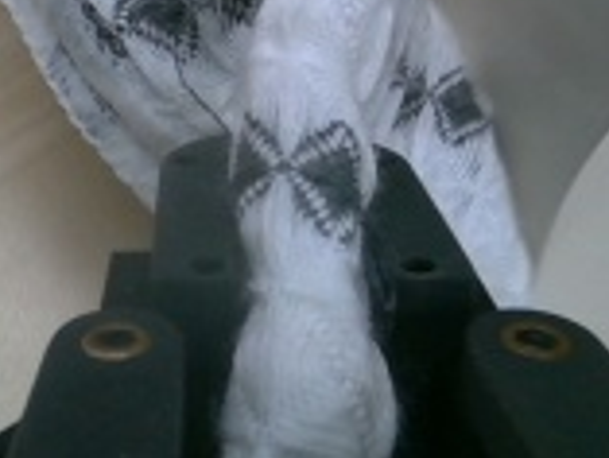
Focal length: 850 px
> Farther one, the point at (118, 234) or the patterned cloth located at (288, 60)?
the point at (118, 234)
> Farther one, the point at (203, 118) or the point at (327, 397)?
the point at (203, 118)
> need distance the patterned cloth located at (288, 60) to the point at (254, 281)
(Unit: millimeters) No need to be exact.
approx. 23mm
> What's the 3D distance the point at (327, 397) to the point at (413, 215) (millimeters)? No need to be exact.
approx. 22mm
